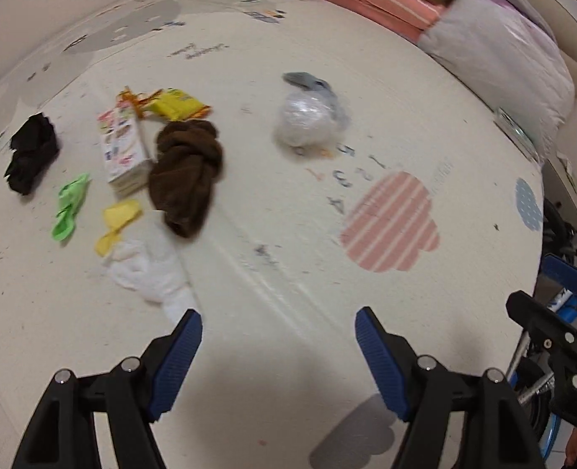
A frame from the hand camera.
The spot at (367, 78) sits sixteen inches from the camera.
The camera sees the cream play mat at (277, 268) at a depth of nine inches.
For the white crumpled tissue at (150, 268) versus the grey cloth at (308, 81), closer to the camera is the white crumpled tissue.
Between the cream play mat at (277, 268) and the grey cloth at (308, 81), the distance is eleven inches.
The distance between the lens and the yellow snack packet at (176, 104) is eleven inches.
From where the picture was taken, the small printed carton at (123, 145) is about nine inches away.
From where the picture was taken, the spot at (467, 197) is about thirteen inches away.
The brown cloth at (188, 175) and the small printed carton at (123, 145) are four inches apart.
